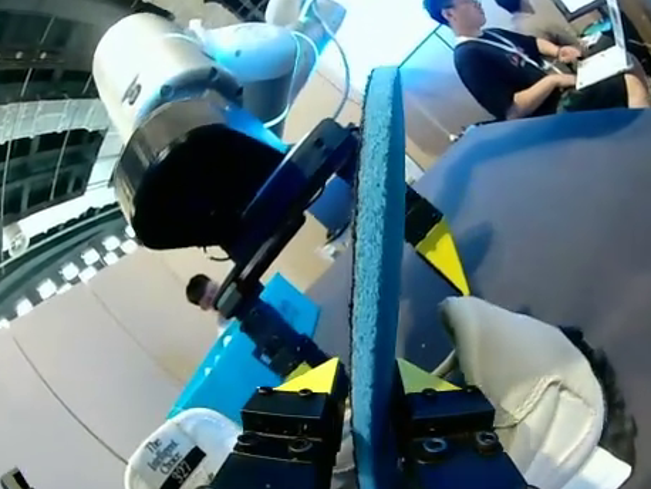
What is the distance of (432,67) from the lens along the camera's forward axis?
1.605 meters

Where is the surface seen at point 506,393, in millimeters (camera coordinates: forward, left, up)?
(70, -53, -45)

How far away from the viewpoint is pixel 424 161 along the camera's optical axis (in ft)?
7.154

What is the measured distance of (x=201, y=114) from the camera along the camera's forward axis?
0.350 ft

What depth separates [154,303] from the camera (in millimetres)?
1979

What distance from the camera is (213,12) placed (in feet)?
14.198

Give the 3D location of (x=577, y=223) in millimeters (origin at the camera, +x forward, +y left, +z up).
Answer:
(203, -228, 20)

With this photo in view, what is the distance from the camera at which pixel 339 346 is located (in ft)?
1.541

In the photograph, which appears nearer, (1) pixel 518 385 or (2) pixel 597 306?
(1) pixel 518 385

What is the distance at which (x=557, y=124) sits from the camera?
347 mm

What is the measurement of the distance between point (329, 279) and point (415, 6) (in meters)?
1.576

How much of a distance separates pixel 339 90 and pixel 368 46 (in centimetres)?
49.4

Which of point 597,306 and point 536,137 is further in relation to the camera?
point 536,137

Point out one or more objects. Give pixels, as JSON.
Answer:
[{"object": "insole", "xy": [375, 253]}]

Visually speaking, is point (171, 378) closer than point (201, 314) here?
Yes

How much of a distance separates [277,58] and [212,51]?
6.7cm

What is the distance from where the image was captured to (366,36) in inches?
60.41

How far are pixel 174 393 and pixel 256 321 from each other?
1930mm
